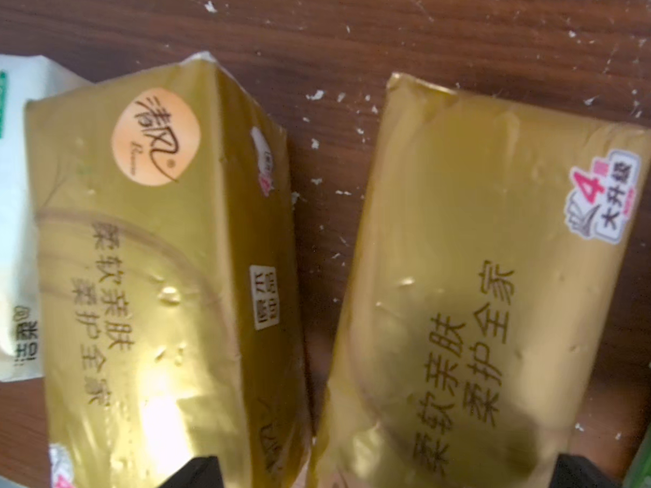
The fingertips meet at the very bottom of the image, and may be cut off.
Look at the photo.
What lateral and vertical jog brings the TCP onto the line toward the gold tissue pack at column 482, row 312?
3.2 cm right / 3.1 cm up
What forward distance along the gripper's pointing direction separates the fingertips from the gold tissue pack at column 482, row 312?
Around 2.8 cm
